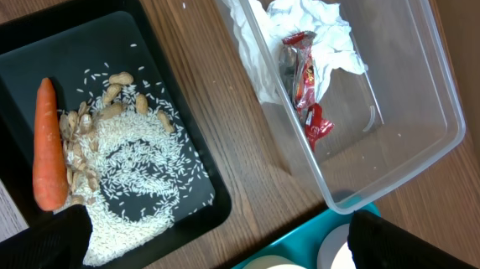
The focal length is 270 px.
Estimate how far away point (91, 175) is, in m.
0.297
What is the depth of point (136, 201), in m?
0.315
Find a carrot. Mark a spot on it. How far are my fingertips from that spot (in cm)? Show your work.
Where the fingertips would meet: at (218, 220), depth ≈ 9.5 cm
Carrot: at (50, 186), depth ≈ 26.9 cm
Ahead = object depth - fingertip depth = 26.9 - 9.5 = 17.4 cm
Right of the fingertips ≈ -16.9 cm
Down from the fingertips ≈ 2.8 cm
Total distance = sqrt(ahead^2 + right^2 + down^2) = sqrt(17.4^2 + (-16.9)^2 + 2.8^2) = 24.4 cm
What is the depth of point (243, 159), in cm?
34.8
